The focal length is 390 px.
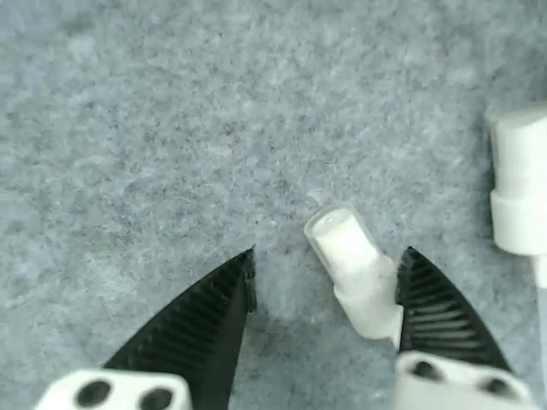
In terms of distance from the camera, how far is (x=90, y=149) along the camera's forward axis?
0.418ft

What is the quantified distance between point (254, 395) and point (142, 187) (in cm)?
9.6

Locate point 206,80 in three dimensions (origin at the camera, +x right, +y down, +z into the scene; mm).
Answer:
(-21, -39, 123)

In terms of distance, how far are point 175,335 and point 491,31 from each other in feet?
0.428

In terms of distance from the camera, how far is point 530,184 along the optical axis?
0.117 meters

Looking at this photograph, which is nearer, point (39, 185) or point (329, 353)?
point (39, 185)

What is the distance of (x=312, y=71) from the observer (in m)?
0.124

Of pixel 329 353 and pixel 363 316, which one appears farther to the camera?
pixel 329 353

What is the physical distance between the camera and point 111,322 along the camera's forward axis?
0.478 feet

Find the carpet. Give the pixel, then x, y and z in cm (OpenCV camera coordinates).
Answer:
(172,129), at (-3.3, -2.4, 12.7)

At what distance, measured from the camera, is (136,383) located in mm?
75

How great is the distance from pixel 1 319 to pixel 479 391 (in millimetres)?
156

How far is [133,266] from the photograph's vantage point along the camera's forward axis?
0.140m

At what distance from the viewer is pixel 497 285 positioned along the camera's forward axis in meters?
0.150

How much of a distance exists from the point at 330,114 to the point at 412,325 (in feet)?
0.231

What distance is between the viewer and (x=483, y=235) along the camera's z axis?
0.144 meters

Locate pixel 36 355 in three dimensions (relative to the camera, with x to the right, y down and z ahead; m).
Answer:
(-0.090, 0.059, 0.148)

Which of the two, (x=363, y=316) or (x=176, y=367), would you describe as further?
(x=363, y=316)
